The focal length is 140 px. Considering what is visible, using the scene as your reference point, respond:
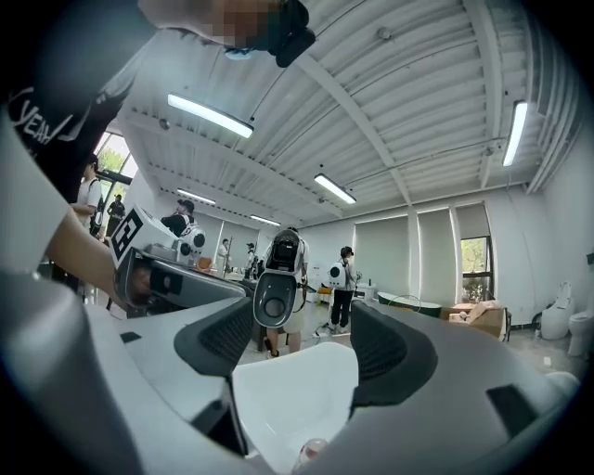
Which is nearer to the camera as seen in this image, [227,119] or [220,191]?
[227,119]

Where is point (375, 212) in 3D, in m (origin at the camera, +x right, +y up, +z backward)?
(2.180, 0.672, -3.681)

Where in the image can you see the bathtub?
(298, 390)

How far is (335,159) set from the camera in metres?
2.275

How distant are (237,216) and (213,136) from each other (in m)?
3.010

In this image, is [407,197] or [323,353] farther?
[407,197]

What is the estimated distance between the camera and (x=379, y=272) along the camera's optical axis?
3.361 m

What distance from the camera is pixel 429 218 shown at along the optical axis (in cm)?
275.2

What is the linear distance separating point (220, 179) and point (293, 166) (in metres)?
2.056

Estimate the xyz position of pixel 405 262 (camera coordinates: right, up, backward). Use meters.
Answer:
(2.651, -0.641, -2.988)

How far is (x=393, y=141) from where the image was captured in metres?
1.645

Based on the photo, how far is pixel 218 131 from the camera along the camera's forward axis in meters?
1.807

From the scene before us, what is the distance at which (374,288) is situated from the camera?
10.852 ft

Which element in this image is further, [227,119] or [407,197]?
[407,197]

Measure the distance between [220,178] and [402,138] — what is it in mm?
3930

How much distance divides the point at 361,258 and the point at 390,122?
128.61 inches

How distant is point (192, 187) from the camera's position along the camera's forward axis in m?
3.497

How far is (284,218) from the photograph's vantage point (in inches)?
193.77
